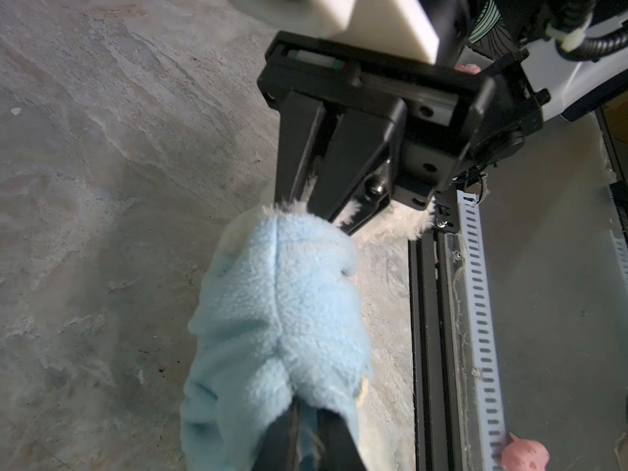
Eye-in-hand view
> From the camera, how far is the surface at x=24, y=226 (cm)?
approx. 23.1 centimeters
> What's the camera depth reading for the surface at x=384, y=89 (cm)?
approx. 11.2 centimeters
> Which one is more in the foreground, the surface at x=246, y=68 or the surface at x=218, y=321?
the surface at x=218, y=321
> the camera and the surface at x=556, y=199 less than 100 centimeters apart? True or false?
true
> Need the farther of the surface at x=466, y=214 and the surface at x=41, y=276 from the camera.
the surface at x=466, y=214
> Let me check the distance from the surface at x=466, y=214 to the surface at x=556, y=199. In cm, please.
approx. 23.5 centimeters
